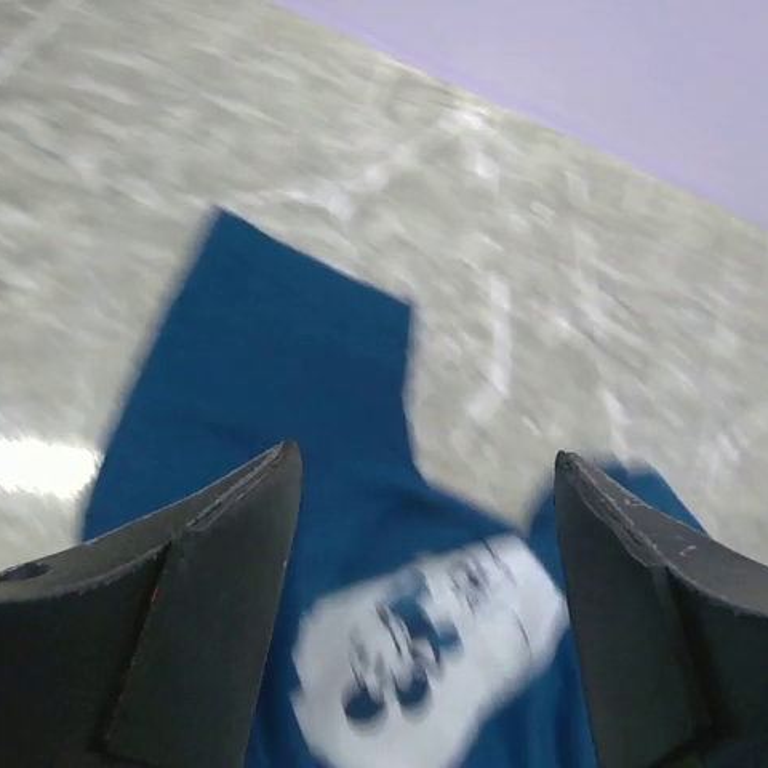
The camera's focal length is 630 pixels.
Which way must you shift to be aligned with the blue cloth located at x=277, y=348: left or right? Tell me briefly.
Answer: Left for the blue cloth.
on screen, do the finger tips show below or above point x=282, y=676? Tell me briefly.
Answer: In the image, the finger tips are above point x=282, y=676.
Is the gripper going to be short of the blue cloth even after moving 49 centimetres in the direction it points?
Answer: Nope.
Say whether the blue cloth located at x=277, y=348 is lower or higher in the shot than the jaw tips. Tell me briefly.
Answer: In the shot, the blue cloth located at x=277, y=348 appears higher than the jaw tips.
